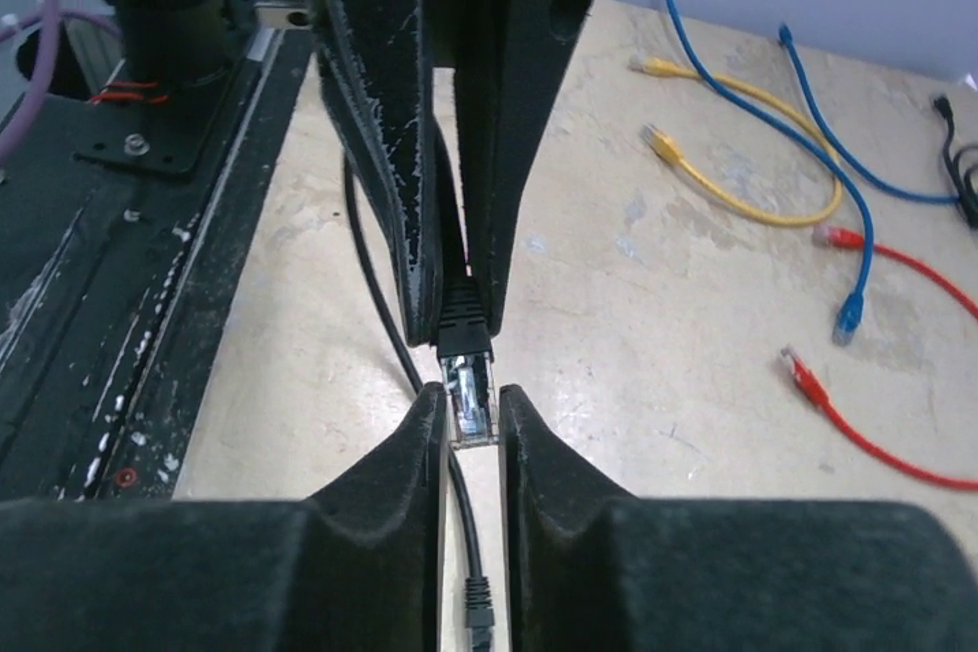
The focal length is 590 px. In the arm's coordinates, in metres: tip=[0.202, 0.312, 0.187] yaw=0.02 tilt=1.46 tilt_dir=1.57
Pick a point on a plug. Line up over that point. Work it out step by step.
Plug: pixel (850, 314)
Where the gripper would land: (473, 437)
Error right in the image ≈ 0.298 m
Error up in the image ≈ 0.195 m
Image right, in the arm's axes = (cos(yaw), sin(yaw)) = (cos(0.02), sin(0.02)) = (1.000, 0.020)
Image up, in the arm's axes = (-sin(yaw), cos(yaw)) = (-0.020, 1.000)
Move = error right × image right + error up × image up = 0.298 × (1.000, 0.020) + 0.195 × (-0.020, 1.000) = (0.294, 0.201) m
Goal = tip + move = (0.202, 0.312) + (0.294, 0.201) = (0.496, 0.513) m
Length of the move = √(0.294² + 0.201²) = 0.356 m
Already lined up (within 0.02 m)? 0.356 ≥ 0.02, so no
